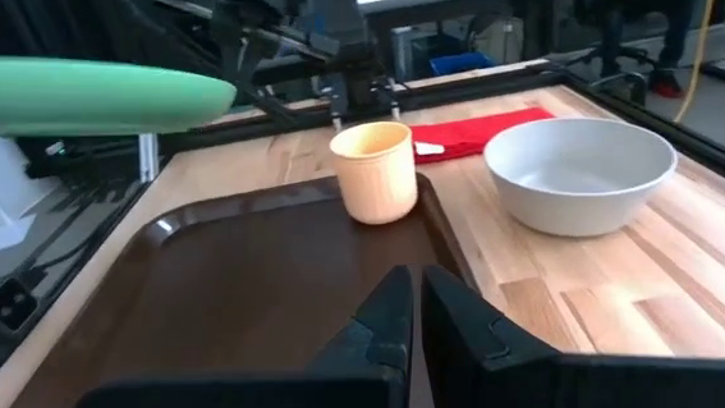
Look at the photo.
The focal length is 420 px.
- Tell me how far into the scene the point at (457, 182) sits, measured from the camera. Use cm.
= 51.7
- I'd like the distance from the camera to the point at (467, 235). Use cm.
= 42.0
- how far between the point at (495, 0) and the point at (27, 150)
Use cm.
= 106.4
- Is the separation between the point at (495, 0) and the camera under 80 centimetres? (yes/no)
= no
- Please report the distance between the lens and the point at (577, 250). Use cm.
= 37.2
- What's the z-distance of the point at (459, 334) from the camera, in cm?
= 6.6
